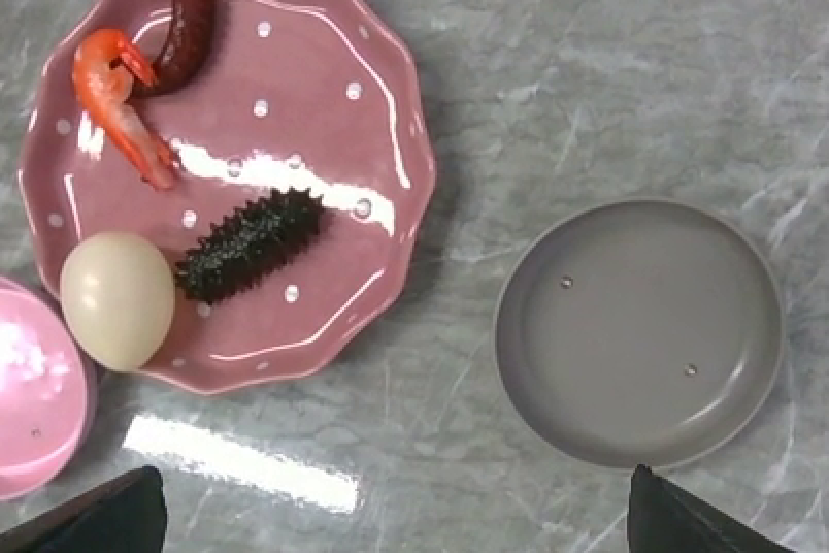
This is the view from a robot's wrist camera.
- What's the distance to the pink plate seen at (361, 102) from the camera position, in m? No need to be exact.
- It's roughly 0.35 m from the lens.
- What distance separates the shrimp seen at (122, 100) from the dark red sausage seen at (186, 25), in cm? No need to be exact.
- That's roughly 4 cm.
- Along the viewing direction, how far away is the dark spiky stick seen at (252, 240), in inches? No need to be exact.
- Roughly 14 in.
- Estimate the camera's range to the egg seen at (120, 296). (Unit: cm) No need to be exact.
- Roughly 34 cm.
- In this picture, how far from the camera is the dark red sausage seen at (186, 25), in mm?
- Close to 354 mm.
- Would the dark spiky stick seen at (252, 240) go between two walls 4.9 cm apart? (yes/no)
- Yes
